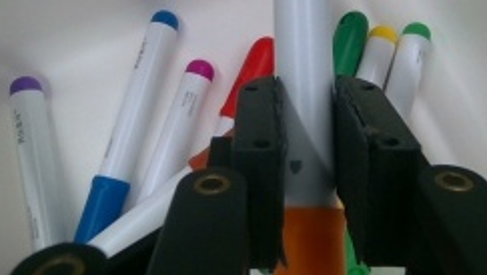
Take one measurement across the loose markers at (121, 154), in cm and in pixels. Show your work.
Actual span ≈ 11.0 cm
Endpoints: (96, 233), (167, 11)
Apparent span = sqrt((167 - 96)^2 + (233 - 11)^2) = 233 px
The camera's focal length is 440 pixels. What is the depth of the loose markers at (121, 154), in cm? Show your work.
Distance = focal length * actual span / apparent span = 440 * 11.0 / 233 = 20.8 cm
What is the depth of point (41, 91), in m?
0.218
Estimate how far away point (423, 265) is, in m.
0.069
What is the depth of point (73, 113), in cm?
22.1
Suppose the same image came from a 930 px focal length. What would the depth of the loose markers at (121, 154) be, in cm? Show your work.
Distance = focal length * actual span / apparent span = 930 * 11.0 / 233 = 43.9 cm
